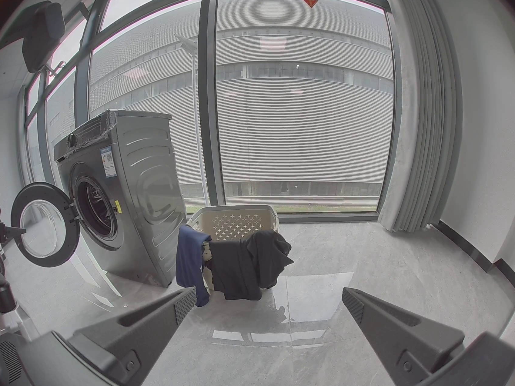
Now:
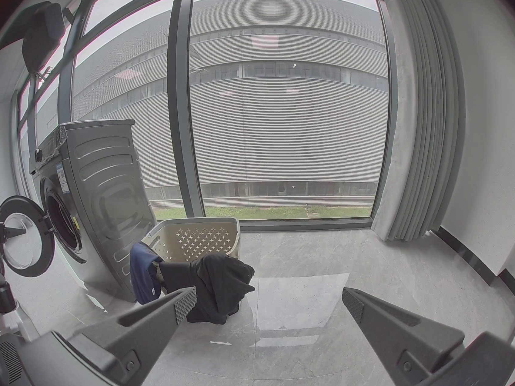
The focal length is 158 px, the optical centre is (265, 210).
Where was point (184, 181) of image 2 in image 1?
[211, 177]
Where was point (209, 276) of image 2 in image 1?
[257, 250]
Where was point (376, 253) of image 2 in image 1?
[383, 242]
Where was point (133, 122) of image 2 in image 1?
[170, 117]
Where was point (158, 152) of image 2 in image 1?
[183, 147]
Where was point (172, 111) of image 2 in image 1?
[202, 109]
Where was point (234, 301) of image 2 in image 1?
[275, 274]
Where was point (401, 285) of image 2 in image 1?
[406, 268]
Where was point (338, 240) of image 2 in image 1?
[349, 230]
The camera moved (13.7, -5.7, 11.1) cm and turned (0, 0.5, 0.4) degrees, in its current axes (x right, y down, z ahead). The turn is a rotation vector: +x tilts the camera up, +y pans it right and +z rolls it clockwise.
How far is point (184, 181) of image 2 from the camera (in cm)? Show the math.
Same point in image 1: (211, 177)
Lens distortion: too large to triangulate
Depth by eye ≈ 95.0 cm
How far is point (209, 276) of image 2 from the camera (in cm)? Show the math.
Same point in image 1: (257, 250)
Lens distortion: too large to triangulate
Depth by eye ≈ 43.6 cm
